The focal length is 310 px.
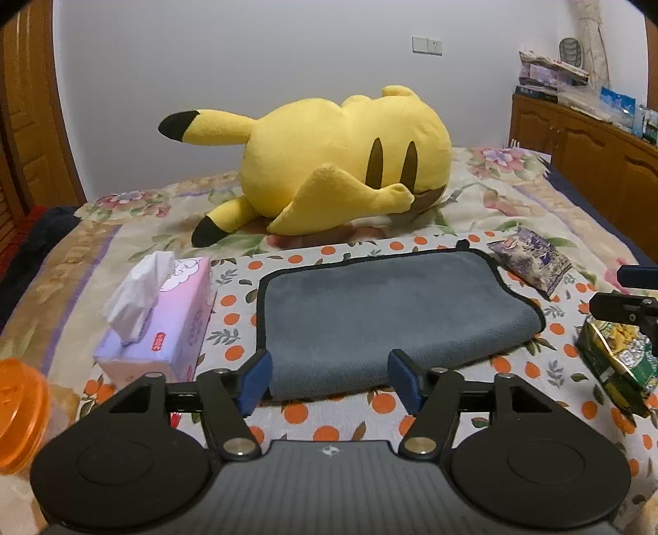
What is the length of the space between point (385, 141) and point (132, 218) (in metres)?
0.577

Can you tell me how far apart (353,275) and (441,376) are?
28.8 cm

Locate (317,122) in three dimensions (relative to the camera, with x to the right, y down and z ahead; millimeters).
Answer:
(-23, -264, 451)

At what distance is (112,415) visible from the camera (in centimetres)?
6.0

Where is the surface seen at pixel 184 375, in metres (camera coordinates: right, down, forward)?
(-0.137, 0.085, 0.254)

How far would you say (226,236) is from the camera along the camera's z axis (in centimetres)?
53.3

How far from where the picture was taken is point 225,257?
1.543 feet

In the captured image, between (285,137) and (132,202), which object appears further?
(132,202)

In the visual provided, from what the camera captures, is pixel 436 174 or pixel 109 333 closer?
pixel 109 333

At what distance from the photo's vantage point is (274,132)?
1.448 feet

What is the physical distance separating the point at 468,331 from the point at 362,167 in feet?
1.055

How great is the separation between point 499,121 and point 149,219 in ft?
6.182

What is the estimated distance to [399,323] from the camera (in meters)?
0.303

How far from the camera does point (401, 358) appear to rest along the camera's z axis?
4.72 inches

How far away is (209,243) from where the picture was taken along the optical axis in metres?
0.514

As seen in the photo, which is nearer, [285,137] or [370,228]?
[285,137]

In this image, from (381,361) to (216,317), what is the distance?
0.200 meters

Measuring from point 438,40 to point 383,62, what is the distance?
0.349 metres

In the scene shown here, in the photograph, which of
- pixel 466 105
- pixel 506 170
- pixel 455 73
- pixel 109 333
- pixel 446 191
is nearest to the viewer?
pixel 109 333

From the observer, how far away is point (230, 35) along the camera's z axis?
1.029 meters

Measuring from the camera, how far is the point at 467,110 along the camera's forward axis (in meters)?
1.420

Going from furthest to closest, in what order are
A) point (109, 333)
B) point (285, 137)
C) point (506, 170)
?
point (506, 170) → point (285, 137) → point (109, 333)

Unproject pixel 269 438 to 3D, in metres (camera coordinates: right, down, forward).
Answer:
(-0.051, 0.127, 0.226)
